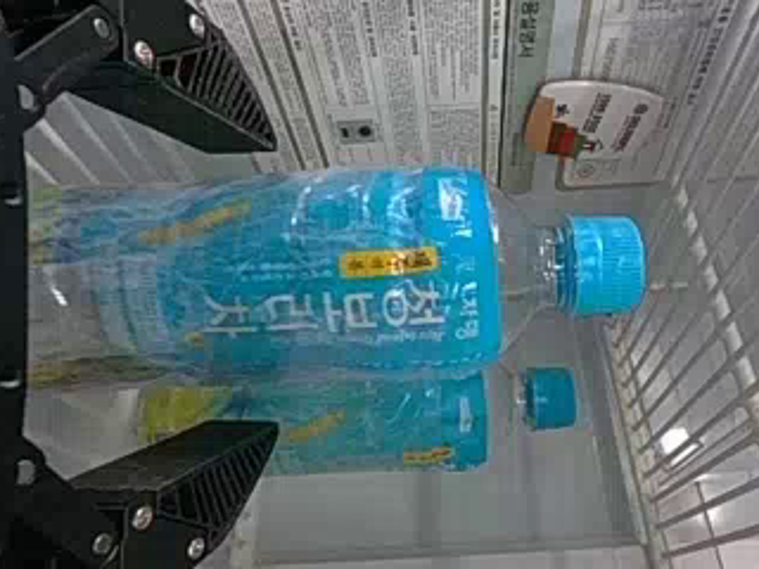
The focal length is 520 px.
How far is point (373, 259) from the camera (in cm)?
13.0
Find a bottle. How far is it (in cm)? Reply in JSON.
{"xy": [352, 273], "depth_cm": 13.0}
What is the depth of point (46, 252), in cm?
13.3
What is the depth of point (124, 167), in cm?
23.9
